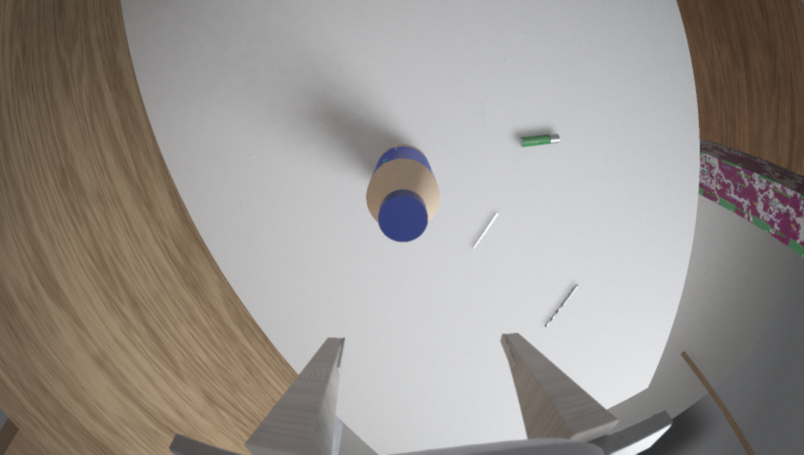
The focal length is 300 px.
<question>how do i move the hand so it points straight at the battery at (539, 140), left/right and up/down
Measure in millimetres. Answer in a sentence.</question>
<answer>You point straight at the battery at (539, 140) after moving 136 millimeters to the right and 54 millimeters up.</answer>
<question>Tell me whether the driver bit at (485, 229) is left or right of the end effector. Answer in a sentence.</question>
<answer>Horizontally, the driver bit at (485, 229) is offset from the gripper to the right.</answer>
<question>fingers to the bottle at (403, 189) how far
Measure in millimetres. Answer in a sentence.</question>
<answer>The separation between the fingertips and the bottle at (403, 189) measures 108 millimeters.</answer>
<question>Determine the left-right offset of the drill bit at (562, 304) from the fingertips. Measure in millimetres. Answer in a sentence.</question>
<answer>Taken left-right from the claw, the drill bit at (562, 304) is located 221 millimeters to the right.</answer>
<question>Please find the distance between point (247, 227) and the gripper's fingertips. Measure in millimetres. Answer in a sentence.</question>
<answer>The distance from the fingertips to point (247, 227) is 299 millimeters.</answer>
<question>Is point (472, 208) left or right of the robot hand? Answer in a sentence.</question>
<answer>Horizontally, point (472, 208) is offset from the gripper to the right.</answer>
